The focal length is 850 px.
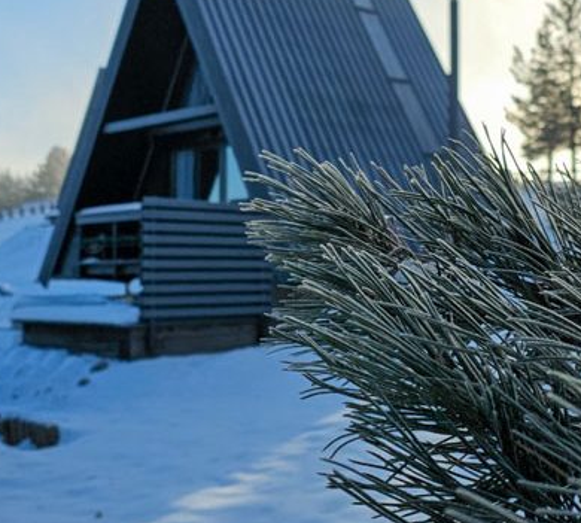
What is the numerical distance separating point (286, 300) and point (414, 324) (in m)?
0.56

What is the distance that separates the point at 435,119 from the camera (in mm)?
15556

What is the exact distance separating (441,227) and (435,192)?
0.09m

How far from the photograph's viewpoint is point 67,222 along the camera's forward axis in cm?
1564

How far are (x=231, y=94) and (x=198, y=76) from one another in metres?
3.34

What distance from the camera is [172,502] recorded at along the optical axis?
6097 millimetres

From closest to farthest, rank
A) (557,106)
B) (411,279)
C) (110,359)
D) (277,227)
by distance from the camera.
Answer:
1. (411,279)
2. (277,227)
3. (110,359)
4. (557,106)

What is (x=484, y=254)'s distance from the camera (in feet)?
5.67

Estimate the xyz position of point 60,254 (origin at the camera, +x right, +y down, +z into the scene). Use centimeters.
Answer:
(-432, -16, 1611)

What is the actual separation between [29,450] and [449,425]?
25.6 ft

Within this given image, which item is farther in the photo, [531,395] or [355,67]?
[355,67]

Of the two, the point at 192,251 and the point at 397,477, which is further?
the point at 192,251

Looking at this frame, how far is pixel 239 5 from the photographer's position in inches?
548

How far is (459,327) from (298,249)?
2.04 ft

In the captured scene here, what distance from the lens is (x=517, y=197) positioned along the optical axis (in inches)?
70.0

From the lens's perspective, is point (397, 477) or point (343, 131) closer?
point (397, 477)

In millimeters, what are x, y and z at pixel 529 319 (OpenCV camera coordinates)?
(344, 82, 1228)

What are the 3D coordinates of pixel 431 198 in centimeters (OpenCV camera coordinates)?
(31, -14, 184)

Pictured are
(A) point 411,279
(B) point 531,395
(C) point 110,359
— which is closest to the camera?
(B) point 531,395

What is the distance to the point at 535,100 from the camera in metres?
39.8

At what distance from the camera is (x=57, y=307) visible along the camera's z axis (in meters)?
13.2

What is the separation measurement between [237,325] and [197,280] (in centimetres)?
98

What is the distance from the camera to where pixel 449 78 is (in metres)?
16.3
